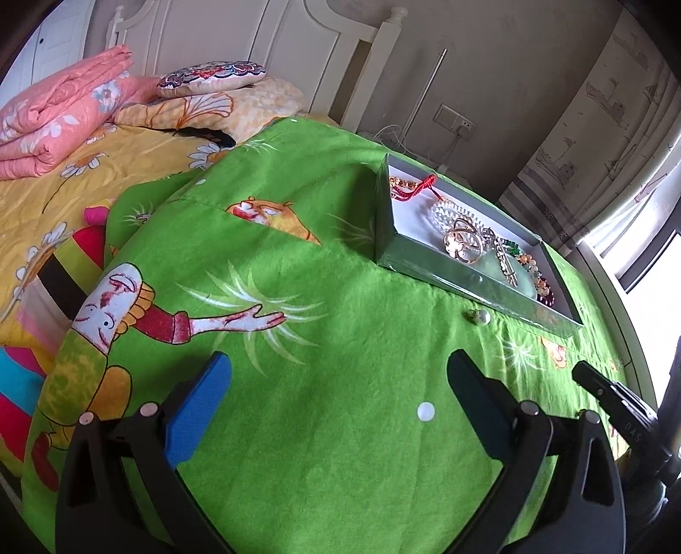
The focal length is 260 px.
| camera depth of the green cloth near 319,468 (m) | 0.096 |
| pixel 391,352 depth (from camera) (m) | 0.149 |
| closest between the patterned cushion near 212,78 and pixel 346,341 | pixel 346,341 |
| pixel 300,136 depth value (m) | 0.313 |
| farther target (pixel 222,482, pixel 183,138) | pixel 183,138 |
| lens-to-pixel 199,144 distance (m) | 0.537 |
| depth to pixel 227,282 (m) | 0.139 |
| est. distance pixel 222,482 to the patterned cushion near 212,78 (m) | 0.848 |
